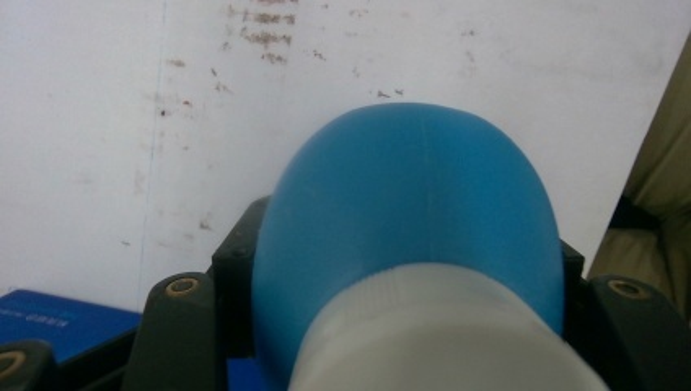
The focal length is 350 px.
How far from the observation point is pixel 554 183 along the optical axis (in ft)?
0.724

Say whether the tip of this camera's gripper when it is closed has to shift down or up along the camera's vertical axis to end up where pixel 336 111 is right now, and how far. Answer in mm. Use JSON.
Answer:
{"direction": "up", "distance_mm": 58}

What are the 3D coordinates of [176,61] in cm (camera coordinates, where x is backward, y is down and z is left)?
(-21.3, -8.2, 10.2)

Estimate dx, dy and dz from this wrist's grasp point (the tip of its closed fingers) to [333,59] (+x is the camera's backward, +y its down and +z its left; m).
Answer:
(-0.097, -0.088, 0.017)

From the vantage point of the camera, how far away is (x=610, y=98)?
0.208 meters

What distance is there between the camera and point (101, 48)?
214mm

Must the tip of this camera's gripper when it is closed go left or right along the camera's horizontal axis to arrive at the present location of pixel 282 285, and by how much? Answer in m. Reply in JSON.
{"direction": "left", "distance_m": 0.023}

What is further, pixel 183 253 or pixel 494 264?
pixel 183 253

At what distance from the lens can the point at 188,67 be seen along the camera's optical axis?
21.4cm

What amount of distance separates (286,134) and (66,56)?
144 mm

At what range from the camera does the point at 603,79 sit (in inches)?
8.11

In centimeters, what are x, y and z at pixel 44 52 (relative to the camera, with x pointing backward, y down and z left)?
(-21.6, -8.8, 18.5)

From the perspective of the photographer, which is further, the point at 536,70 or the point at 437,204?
the point at 536,70

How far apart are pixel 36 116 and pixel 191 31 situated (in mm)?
118

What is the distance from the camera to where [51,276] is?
0.250 m

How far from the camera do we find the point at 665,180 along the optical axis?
349mm

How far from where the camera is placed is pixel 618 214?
429 millimetres

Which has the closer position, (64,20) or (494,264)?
(494,264)

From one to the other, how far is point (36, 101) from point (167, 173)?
93 mm

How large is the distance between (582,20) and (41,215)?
1.195ft

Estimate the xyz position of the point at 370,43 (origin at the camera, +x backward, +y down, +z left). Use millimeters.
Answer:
(-207, -89, -16)

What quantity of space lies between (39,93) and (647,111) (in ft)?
1.230

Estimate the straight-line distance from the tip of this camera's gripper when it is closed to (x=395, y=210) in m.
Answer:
0.042

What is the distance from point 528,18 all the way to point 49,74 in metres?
0.292

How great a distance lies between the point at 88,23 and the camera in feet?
0.693
